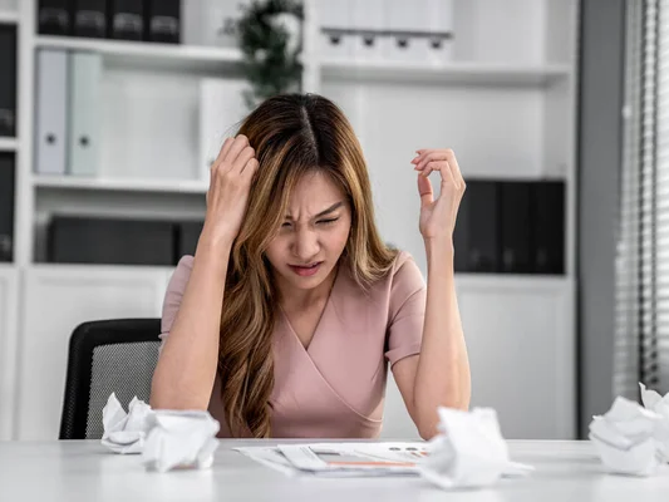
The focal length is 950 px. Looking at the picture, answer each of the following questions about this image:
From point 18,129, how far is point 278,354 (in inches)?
61.9

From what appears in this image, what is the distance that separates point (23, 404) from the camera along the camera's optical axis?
2796 mm

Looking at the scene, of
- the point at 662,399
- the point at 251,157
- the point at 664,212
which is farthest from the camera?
the point at 664,212

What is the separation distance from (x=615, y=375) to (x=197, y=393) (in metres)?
1.80

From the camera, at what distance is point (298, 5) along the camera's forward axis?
3037mm

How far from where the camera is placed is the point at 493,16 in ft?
10.8

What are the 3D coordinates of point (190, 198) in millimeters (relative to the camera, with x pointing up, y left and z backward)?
(171, 475, -3141)

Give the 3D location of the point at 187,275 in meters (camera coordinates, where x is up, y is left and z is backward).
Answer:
(-0.04, 0.25, -1.64)

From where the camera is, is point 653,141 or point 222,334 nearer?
point 222,334

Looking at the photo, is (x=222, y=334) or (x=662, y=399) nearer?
(x=662, y=399)

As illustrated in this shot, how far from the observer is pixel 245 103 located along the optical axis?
2.96 m

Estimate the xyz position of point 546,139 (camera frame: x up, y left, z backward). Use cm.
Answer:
(38, -72, -326)

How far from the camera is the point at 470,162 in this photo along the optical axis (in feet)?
10.7

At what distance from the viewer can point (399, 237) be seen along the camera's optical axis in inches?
126

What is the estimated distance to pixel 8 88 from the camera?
2.85 meters

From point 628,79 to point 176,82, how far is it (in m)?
1.43

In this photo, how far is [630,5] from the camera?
2.91 meters

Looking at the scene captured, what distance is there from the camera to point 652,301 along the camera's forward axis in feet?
9.19

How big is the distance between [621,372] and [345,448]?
6.46 ft

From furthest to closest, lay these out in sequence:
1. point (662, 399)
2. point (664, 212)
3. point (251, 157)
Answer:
point (664, 212)
point (251, 157)
point (662, 399)

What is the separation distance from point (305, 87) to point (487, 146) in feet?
2.25

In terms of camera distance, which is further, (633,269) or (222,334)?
(633,269)

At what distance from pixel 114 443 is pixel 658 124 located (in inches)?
84.5
